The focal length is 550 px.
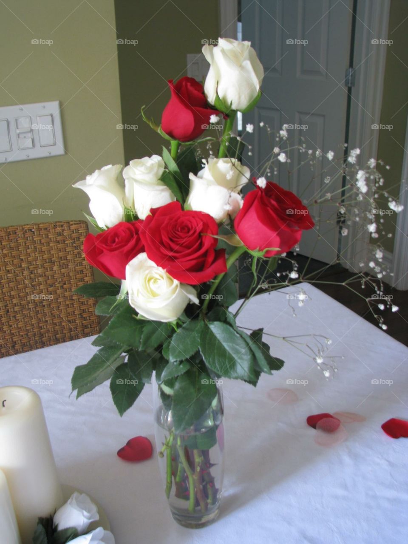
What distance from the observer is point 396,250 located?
2662mm

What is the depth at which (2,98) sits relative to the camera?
125 cm

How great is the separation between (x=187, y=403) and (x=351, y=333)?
22.2 inches

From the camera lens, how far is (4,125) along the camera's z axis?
1.26 m

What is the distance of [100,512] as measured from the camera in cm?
66

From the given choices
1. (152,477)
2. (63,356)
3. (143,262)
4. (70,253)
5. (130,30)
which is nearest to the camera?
(143,262)

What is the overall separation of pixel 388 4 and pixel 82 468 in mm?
2368

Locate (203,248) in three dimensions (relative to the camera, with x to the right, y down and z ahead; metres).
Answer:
(0.00, -0.02, 0.50)

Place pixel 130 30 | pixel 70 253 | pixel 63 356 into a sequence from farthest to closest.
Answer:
pixel 130 30, pixel 70 253, pixel 63 356

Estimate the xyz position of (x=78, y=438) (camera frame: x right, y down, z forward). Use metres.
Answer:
(-0.18, 0.24, 0.81)

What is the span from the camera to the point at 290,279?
7.52 feet

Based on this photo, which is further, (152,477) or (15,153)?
(15,153)

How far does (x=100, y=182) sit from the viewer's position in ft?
1.87

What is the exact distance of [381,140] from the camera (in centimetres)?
261

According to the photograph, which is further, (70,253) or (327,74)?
(327,74)

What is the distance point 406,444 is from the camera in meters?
0.78

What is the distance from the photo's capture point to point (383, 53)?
2447mm

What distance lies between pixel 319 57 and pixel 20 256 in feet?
6.49

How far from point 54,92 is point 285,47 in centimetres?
178

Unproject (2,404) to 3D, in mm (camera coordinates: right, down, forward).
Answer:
(-205, 135, 559)

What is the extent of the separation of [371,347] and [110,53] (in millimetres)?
900

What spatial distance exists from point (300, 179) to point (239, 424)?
7.40ft

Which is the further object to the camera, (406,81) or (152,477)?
(406,81)
